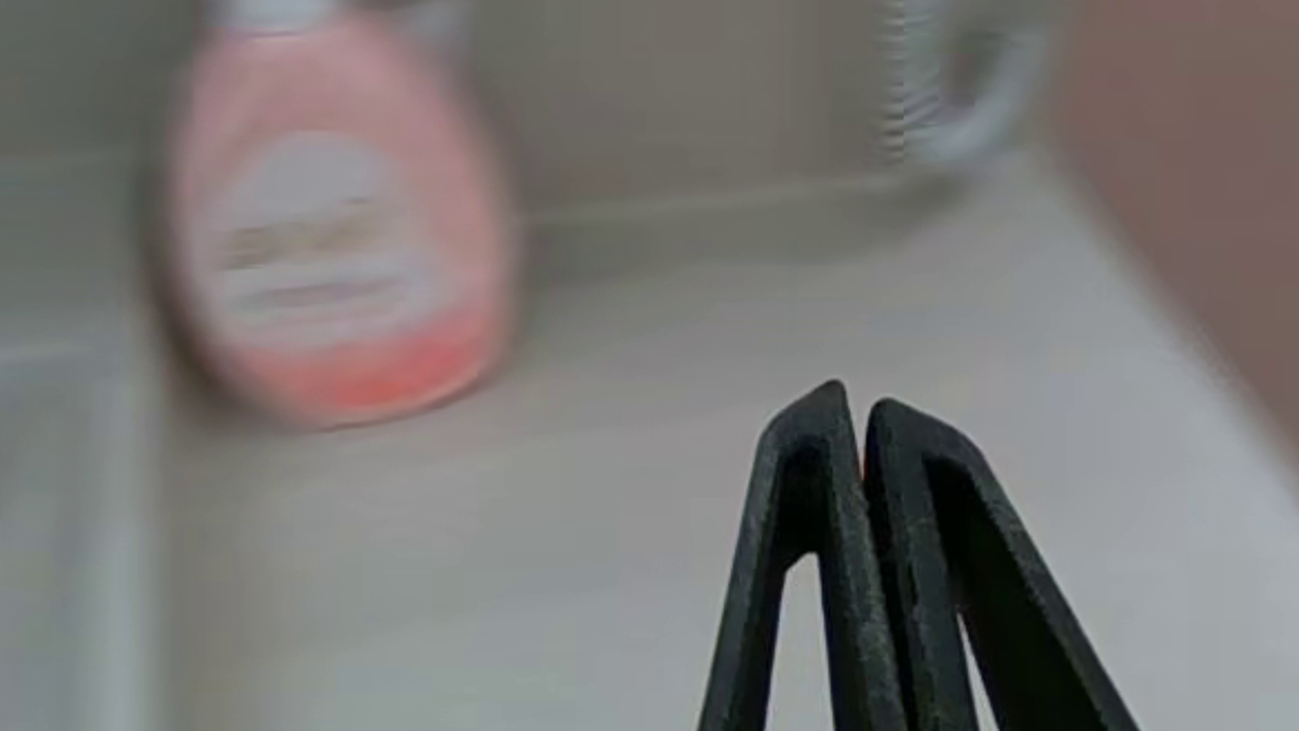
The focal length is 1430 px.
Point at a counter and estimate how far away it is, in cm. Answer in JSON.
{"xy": [582, 701], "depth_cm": 42.6}
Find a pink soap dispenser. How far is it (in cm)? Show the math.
Pixel: (331, 209)
Endpoints: (182, 89), (466, 87)
Span in pixels = √((466 − 182)² + (89 − 87)²) = 284 px
Actual span ≈ 8.3 cm
Distance from the camera = focal length × actual span ÷ span in pixels = 1430 × 8.3 ÷ 284 = 41.8 cm
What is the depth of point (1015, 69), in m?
0.565
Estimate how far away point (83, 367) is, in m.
0.441
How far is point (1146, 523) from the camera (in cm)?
47.8
